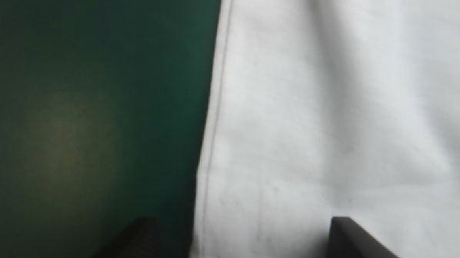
**How far to the left or right of where the gripper is pointing is the T-shirt at pixel [323, 132] (mm)?**
right 26

**How far forward of the tool tip is the T-shirt at pixel [323, 132], along the tool axis (mm)?**
23

